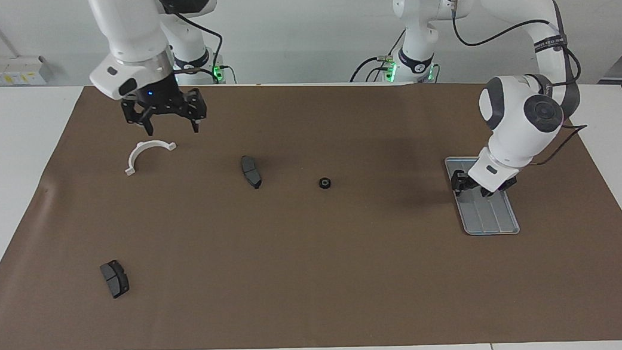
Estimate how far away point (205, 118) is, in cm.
115.2
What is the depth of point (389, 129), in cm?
114.0
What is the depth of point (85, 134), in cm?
110.9
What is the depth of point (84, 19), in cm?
52.5
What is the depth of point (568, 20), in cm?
182.3
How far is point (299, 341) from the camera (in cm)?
78.7
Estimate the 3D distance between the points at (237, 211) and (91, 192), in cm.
40.3
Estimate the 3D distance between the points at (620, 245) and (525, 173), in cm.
27.3
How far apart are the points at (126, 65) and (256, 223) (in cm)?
49.1
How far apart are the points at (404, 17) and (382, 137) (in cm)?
38.8
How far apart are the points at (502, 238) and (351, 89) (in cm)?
63.8
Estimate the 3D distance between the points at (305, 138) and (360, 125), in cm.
18.1
